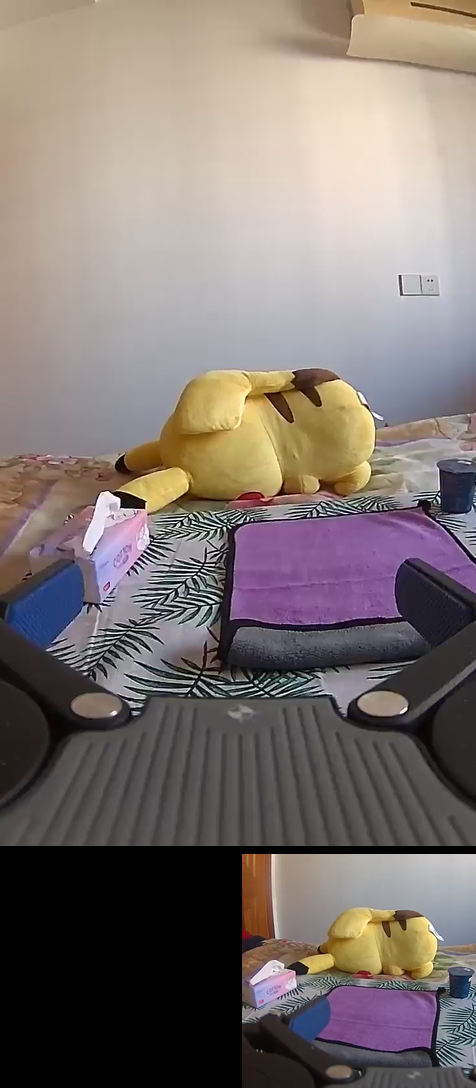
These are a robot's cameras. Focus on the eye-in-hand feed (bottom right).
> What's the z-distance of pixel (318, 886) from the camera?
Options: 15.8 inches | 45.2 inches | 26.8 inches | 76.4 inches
76.4 inches
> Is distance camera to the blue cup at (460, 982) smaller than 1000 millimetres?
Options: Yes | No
Yes
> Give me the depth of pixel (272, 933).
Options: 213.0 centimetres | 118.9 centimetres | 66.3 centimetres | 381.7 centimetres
213.0 centimetres
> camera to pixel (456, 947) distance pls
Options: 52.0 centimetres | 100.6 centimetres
100.6 centimetres
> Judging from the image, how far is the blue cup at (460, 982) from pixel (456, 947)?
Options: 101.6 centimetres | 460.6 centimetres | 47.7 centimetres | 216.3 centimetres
47.7 centimetres
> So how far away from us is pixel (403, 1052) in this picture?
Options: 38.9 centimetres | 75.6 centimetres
38.9 centimetres
